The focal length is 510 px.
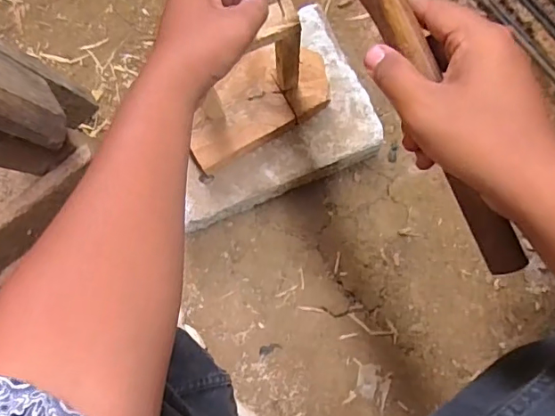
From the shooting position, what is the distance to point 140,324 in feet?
0.801

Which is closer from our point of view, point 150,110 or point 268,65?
point 150,110

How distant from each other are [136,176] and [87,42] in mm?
541

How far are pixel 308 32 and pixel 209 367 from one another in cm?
40.6

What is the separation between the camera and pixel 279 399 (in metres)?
0.628

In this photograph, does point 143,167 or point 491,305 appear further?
point 491,305

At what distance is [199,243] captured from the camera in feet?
2.197

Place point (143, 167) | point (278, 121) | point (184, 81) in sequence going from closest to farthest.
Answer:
point (143, 167), point (184, 81), point (278, 121)

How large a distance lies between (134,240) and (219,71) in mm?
163

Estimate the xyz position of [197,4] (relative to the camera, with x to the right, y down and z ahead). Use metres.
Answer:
(-0.059, -0.149, 0.368)

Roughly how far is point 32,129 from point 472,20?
395mm

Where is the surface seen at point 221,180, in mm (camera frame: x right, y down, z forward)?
(-67, -33, 605)

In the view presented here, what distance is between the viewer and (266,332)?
2.119 ft

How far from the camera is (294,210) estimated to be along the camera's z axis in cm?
66.6

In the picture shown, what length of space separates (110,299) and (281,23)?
0.984 feet

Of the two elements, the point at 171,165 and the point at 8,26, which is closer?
the point at 171,165

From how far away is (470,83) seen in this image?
0.887 feet

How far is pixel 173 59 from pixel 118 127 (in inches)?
2.73

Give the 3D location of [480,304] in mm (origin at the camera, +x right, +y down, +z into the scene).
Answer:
(248, 118, 624)

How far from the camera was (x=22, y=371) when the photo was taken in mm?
210

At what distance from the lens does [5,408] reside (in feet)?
0.642

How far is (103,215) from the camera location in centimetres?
26.7

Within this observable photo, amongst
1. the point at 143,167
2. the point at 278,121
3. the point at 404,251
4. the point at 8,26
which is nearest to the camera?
the point at 143,167
